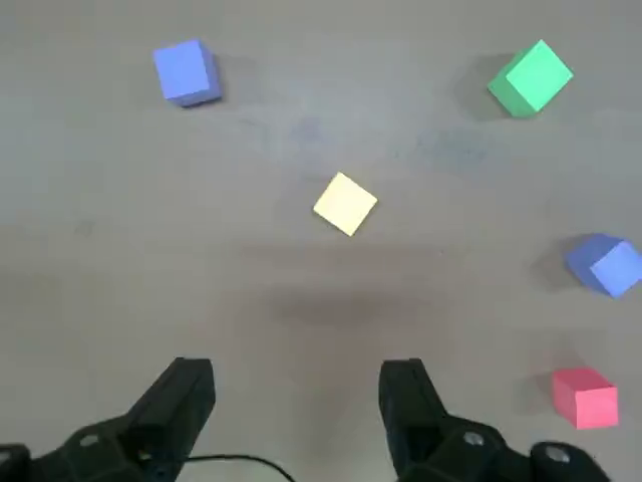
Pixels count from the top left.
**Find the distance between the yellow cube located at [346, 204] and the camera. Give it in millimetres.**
~502 millimetres

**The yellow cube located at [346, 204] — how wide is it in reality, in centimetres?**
~6.5 centimetres

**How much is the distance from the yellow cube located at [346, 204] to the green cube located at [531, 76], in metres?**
~0.281 metres

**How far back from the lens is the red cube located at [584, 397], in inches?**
~21.9 inches

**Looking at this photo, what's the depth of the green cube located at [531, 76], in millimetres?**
~482 millimetres

